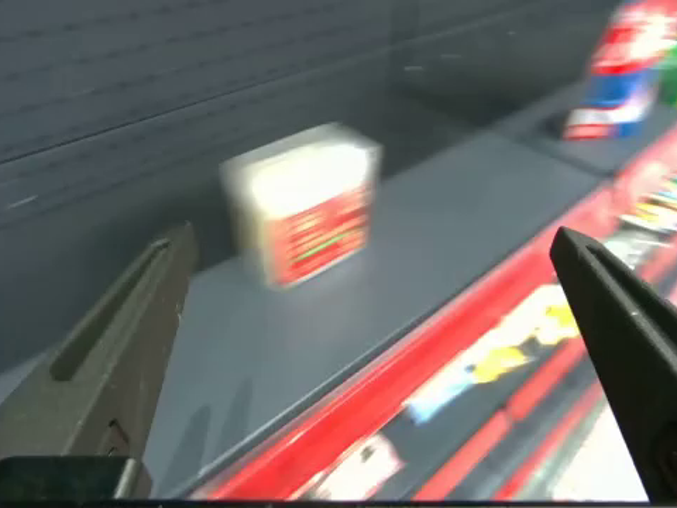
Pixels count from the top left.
**Question:** How much farther away does pixel <409, 47> sit than pixel <126, 38>?
**Answer:** approximately 0.222 meters

**Question:** How much farther away does pixel <567, 48> sit than pixel <624, 395>?
**Answer:** approximately 0.605 meters

**Question:** How much farther away does pixel <663, 79> sit than pixel <423, 213>?
**Answer:** approximately 0.154 meters

**Question:** Camera-to-pixel <14, 370> range?
**Answer:** approximately 0.305 meters

**Question:** How long would a straight line from pixel <567, 48> to pixel <14, 370> be?
**Answer:** approximately 0.787 meters

**Question:** Please compute the straight-line distance between pixel <423, 213> and pixel <663, 79>.
**Answer:** approximately 0.392 meters

**Question:** Compute the norm of the vector from pixel <409, 47> to pixel <126, 38>.
**Answer:** approximately 0.364 meters

